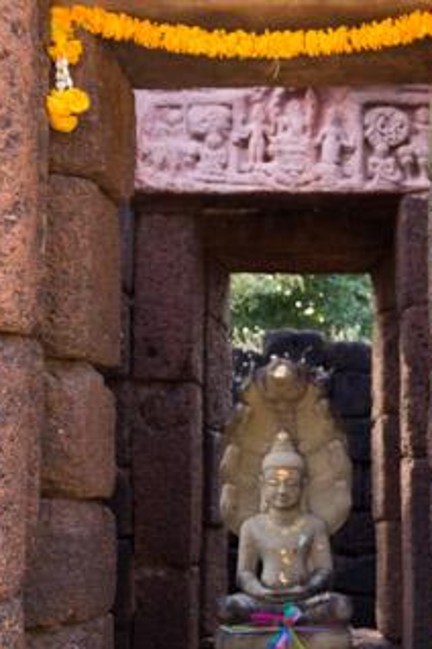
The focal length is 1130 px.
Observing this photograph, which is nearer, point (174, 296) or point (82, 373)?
point (82, 373)

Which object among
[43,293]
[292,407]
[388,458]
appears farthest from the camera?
[388,458]

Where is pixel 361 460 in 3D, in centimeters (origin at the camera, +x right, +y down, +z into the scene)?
(118, 111, 909)

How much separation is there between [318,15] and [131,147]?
1024 millimetres

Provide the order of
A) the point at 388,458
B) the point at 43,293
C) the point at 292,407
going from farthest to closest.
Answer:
the point at 388,458 > the point at 292,407 > the point at 43,293

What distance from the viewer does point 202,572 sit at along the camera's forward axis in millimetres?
6936

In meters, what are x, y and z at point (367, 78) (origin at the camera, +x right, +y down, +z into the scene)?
(0.60, -0.97, 4.56)

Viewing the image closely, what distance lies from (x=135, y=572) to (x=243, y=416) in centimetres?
118

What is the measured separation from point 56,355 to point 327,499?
197cm

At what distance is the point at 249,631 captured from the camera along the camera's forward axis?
4770mm

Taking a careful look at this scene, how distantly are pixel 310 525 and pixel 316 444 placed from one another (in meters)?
0.43

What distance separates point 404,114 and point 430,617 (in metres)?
2.74

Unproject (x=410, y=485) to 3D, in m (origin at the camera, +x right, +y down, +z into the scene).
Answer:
(1.04, 0.86, 5.96)

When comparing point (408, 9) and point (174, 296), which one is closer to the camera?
point (408, 9)

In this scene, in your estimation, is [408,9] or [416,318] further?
[416,318]

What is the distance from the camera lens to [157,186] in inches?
246

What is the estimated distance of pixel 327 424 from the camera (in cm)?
557

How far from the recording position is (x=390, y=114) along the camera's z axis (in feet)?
20.7

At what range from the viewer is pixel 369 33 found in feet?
13.3

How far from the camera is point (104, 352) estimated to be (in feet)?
14.2

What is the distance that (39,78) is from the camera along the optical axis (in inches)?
150

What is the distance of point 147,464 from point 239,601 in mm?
1365

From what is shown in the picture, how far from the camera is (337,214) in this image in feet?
22.4
